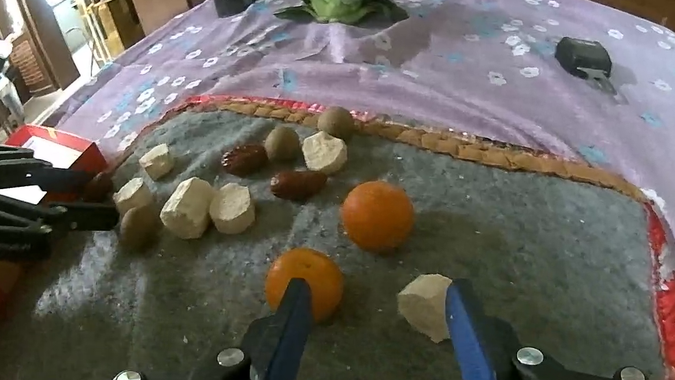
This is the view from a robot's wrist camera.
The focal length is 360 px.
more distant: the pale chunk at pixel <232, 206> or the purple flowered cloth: purple flowered cloth
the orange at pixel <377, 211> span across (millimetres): 33
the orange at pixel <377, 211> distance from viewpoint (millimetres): 158
